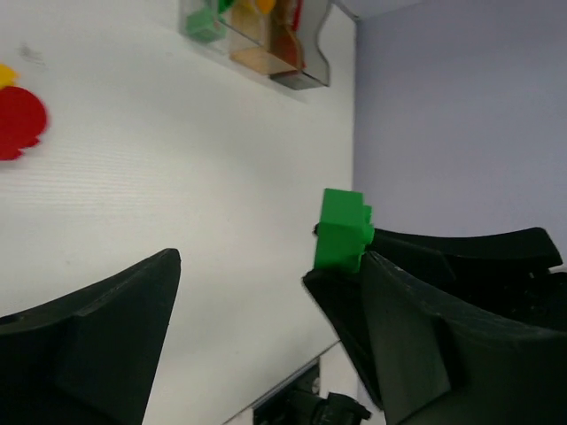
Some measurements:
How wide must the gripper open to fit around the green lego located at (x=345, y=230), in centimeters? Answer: 2.5 centimeters
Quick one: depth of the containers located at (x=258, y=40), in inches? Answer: 16.5 inches
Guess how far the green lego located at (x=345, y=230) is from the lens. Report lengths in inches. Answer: 5.7 inches
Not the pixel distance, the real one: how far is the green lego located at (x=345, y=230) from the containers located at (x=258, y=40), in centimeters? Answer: 35.7 centimeters
